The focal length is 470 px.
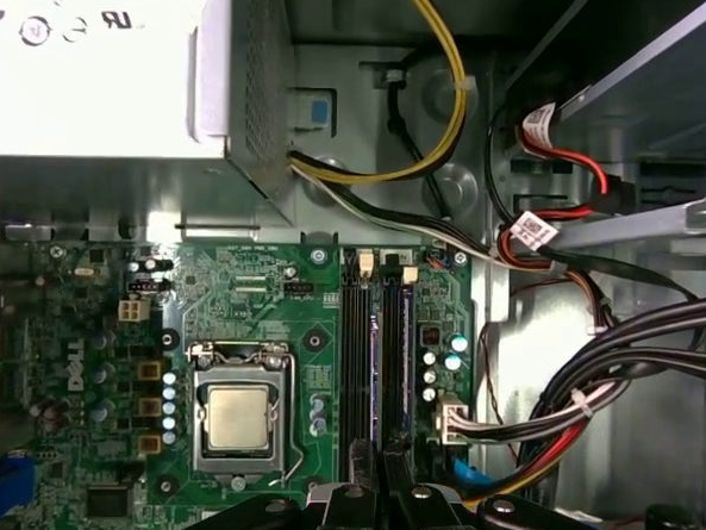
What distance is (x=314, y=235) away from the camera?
0.251 metres

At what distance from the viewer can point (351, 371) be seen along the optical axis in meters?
0.236

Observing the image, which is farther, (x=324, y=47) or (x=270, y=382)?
(x=324, y=47)

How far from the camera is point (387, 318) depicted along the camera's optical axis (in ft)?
0.769

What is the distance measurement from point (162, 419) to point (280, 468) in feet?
0.212

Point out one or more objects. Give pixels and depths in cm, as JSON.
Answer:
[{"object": "processor socket", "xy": [238, 416], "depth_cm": 23.2}, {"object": "motherboard", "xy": [269, 282], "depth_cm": 24.1}, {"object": "silver power supply", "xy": [91, 67], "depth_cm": 9.9}]

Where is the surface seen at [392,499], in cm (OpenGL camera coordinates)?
(0.9, -5.4, -10.6)

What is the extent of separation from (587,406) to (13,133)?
0.205 meters

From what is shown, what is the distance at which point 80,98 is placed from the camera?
3.89 inches

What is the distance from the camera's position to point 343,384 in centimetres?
23.5

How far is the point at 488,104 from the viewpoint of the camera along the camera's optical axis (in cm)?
25.4

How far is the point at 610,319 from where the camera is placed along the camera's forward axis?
0.680 feet

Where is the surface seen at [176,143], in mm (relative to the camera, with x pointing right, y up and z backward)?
(-37, 26, -99)

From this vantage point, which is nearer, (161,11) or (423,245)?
(161,11)

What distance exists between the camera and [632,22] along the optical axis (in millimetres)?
143

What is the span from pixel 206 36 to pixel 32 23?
1.43 inches

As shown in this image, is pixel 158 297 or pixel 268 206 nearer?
pixel 268 206

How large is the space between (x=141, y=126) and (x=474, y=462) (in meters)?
0.228
